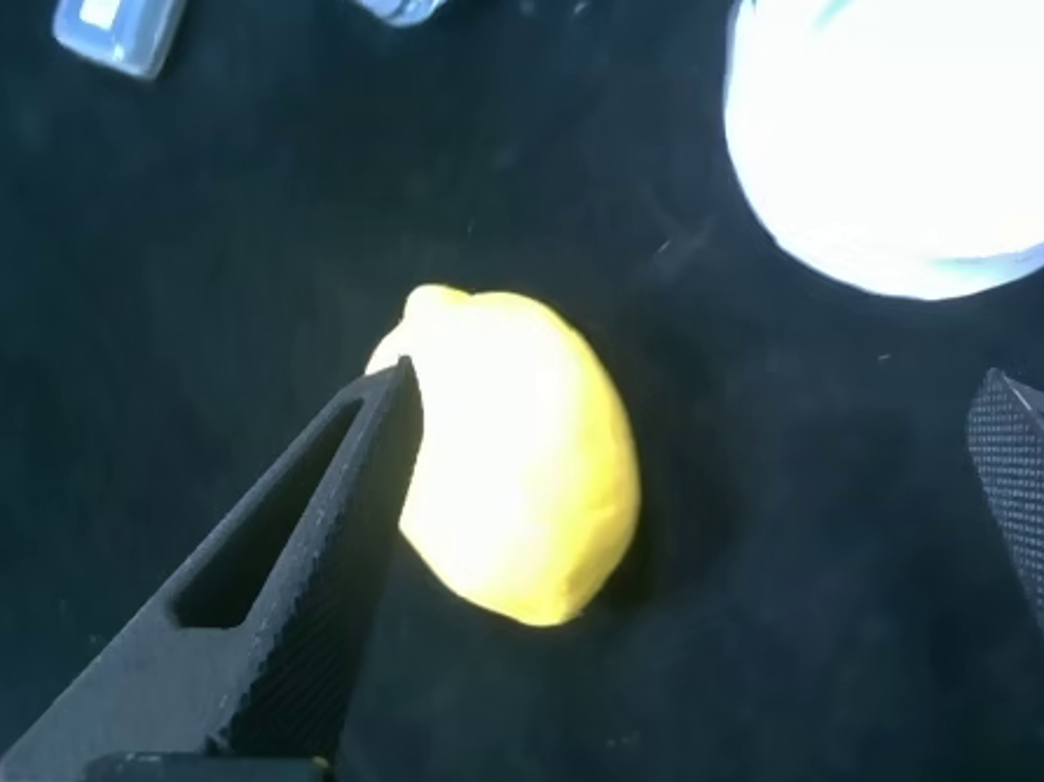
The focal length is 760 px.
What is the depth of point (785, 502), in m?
0.203
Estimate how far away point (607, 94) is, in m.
0.222
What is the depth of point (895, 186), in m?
0.169
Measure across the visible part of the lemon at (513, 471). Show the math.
Real span ~ 8.0 cm
Opposite edges: (476, 294), (546, 626)
Span in pixels = sqrt((546 - 476)**2 + (626 - 294)**2) = 339 px
